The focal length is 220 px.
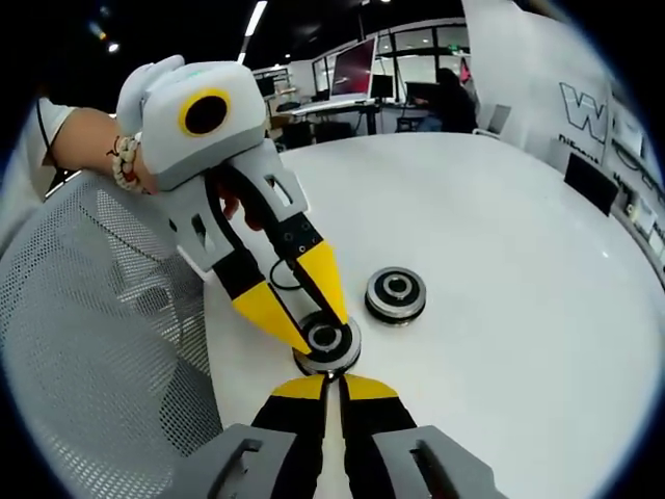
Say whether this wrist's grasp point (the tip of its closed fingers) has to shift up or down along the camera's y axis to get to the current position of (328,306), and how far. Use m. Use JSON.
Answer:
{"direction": "up", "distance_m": 0.039}

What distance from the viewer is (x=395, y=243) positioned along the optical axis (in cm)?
20.5

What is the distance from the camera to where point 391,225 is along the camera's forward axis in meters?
0.228

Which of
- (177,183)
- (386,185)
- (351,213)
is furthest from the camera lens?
(386,185)

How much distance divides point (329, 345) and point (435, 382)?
0.070 m

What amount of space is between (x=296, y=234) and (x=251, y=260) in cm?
2.8

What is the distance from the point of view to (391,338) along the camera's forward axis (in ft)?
0.450

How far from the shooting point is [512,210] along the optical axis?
0.243 metres

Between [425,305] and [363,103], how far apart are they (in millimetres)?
642

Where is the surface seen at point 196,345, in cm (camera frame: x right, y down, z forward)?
(-11.3, 6.6, 14.6)

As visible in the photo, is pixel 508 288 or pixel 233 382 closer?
pixel 233 382

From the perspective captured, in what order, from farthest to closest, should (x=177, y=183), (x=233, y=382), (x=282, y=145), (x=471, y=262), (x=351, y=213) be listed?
(x=282, y=145) → (x=351, y=213) → (x=471, y=262) → (x=233, y=382) → (x=177, y=183)

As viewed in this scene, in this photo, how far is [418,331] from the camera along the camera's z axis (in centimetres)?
13.9

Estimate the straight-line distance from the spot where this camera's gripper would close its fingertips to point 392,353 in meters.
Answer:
0.033

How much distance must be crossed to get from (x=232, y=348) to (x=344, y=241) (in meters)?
0.140

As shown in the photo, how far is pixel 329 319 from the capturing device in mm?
130

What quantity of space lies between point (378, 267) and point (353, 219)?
0.078 meters

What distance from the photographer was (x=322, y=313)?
0.135m

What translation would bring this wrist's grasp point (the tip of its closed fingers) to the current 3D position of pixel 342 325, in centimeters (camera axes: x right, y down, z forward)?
(0.0, -2.6, 0.1)

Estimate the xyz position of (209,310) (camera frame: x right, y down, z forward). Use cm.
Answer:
(-10.8, 3.9, 16.5)

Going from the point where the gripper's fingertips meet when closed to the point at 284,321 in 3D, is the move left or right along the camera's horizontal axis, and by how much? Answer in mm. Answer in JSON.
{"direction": "left", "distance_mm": 30}

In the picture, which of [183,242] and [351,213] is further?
[351,213]

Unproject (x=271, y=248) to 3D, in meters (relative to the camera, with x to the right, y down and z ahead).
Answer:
(-0.064, -0.016, 0.215)

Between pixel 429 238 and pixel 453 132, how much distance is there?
2.142 meters

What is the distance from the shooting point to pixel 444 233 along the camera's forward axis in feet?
0.695

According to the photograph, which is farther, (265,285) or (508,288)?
(508,288)

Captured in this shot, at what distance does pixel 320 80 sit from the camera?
12.835 feet
